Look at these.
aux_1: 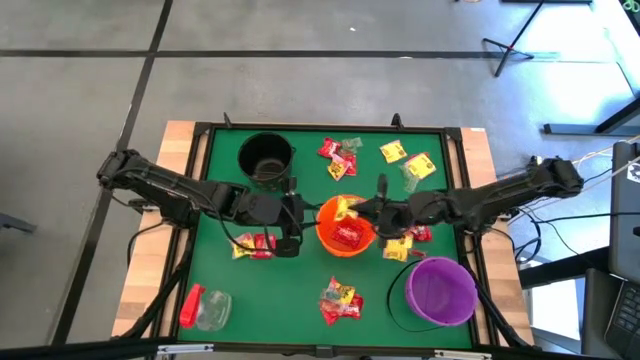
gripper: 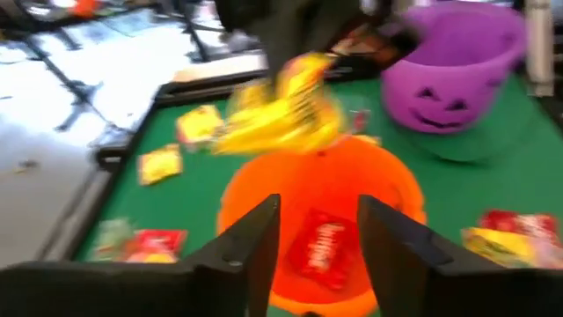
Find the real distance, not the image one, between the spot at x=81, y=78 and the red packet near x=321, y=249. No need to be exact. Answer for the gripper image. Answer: 3.3 m.
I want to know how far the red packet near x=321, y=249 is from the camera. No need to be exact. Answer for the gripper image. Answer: 0.3 m.
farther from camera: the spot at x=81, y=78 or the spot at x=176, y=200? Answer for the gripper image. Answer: The spot at x=81, y=78.
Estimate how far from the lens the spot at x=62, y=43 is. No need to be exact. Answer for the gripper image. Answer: 3.3 m.
